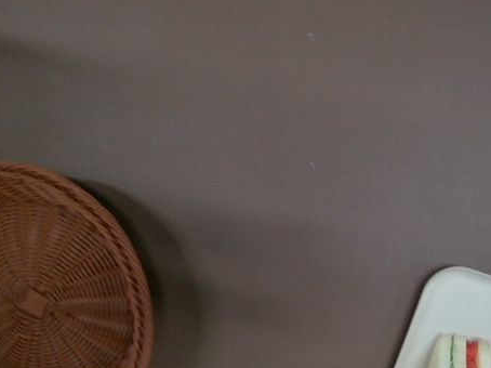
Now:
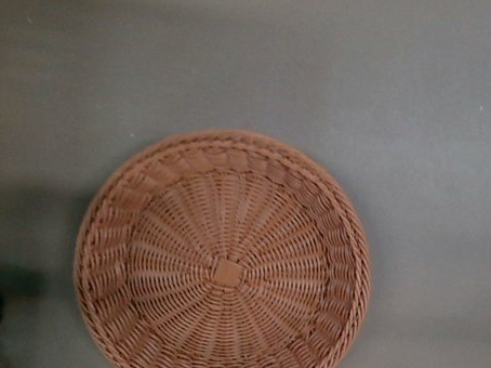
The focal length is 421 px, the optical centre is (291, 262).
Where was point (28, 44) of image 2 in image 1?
out of view
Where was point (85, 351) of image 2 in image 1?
out of view
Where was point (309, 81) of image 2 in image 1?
[132, 123]
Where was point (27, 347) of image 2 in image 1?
out of view
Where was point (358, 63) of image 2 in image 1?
[181, 108]
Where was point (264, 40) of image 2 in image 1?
[91, 80]
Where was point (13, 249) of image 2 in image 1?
out of view
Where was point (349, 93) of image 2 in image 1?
[171, 137]
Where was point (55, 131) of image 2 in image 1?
out of view
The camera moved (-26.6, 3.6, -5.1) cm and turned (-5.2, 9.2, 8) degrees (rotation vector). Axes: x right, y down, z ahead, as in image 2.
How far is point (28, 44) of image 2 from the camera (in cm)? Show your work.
Same point in image 1: out of view, so can't triangulate
Depth by eye ~ 40.3 cm
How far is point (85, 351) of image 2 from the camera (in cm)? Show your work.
Same point in image 1: out of view, so can't triangulate
Depth by eye ~ 47.9 cm
